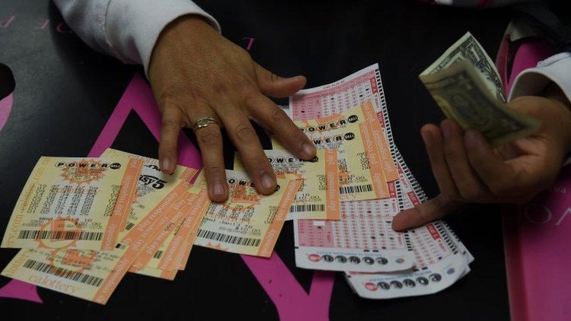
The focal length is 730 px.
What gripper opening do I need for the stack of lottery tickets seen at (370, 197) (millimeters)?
118 mm

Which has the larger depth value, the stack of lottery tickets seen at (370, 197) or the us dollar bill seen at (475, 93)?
the stack of lottery tickets

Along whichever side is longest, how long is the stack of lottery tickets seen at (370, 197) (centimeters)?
20.5 cm

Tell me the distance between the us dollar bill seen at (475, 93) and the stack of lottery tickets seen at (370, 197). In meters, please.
0.167 m

